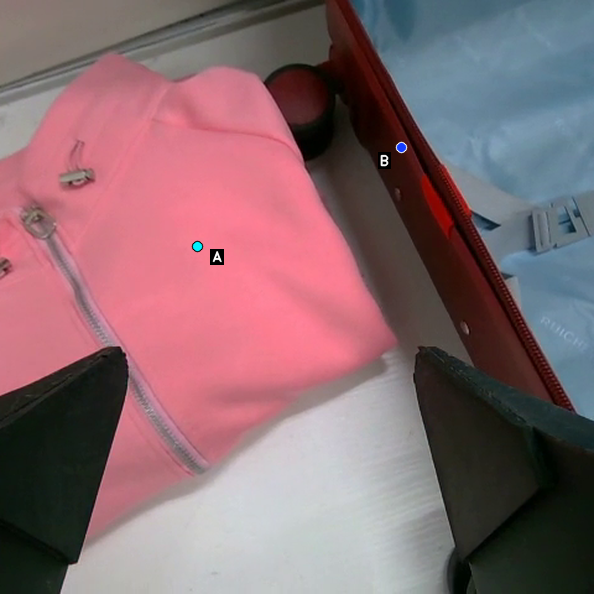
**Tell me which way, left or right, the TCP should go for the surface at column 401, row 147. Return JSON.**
{"estimate": "right"}

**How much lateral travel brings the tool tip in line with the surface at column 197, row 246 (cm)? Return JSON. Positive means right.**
{"right_cm": -4.9}

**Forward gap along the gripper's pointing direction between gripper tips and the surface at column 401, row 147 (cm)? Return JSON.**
{"estimate_cm": 15.0}

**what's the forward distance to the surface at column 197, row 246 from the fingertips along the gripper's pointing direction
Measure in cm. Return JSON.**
{"estimate_cm": 13.7}

